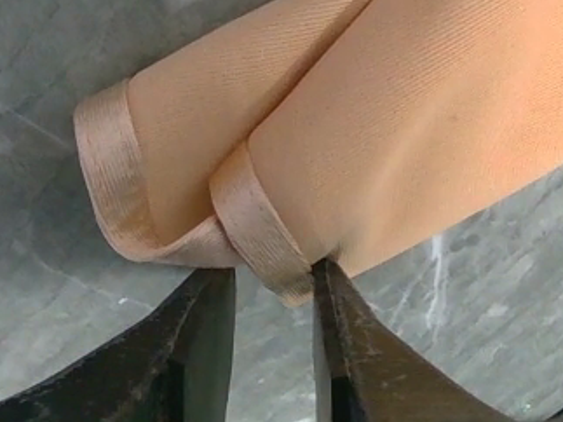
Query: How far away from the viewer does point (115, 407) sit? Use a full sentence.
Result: Along the camera's viewing axis, point (115, 407) is 7.9 centimeters out.
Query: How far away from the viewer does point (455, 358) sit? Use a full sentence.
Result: Along the camera's viewing axis, point (455, 358) is 22.8 centimeters out.
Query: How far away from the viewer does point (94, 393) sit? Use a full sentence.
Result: Along the camera's viewing axis, point (94, 393) is 8.3 centimeters out.
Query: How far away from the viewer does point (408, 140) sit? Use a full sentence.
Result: Along the camera's viewing axis, point (408, 140) is 11.7 centimeters out.
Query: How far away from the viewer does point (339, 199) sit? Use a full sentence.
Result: Along the camera's viewing axis, point (339, 199) is 11.7 centimeters out.
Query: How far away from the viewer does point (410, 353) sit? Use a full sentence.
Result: Along the camera's viewing axis, point (410, 353) is 9.7 centimeters out.
